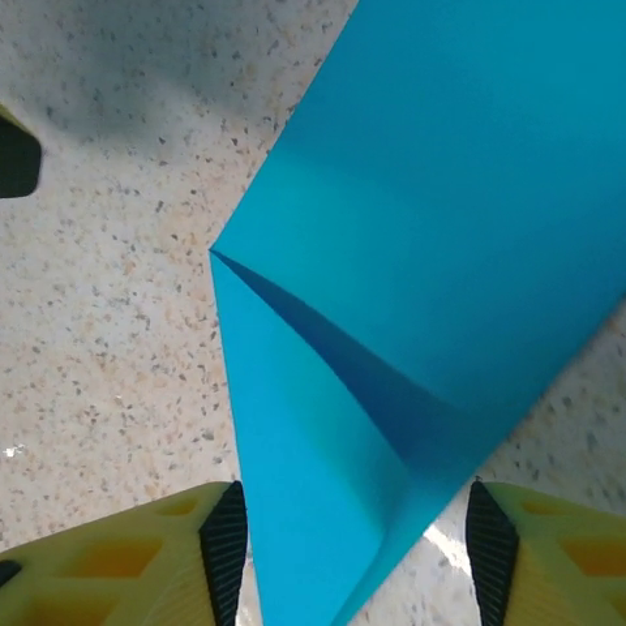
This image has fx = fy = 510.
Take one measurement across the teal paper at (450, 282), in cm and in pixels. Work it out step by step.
True size ≈ 9.9 cm
Opposite edges: (277, 141), (558, 371)
Size in pixels = sqrt((558 - 277)^2 + (371 - 141)^2) = 363 px
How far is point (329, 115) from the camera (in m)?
0.141
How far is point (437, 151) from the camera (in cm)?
12.8
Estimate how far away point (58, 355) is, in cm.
19.3
